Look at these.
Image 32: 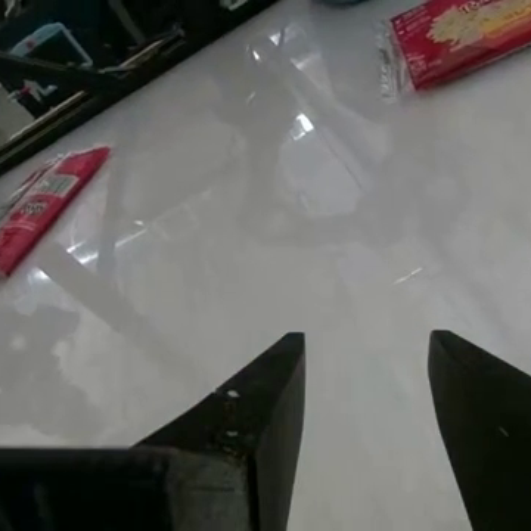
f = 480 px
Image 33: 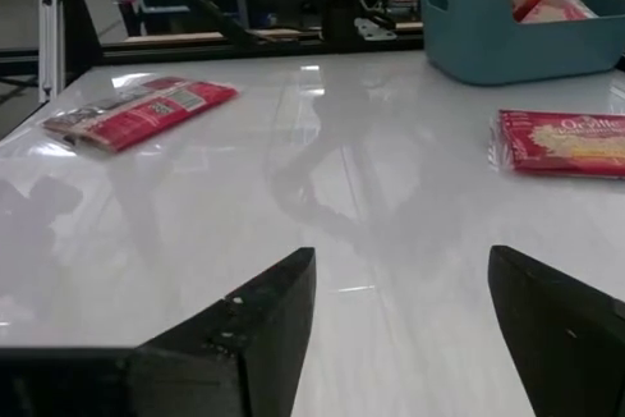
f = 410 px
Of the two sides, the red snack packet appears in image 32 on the right.
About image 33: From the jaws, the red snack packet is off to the right as seen in the photo.
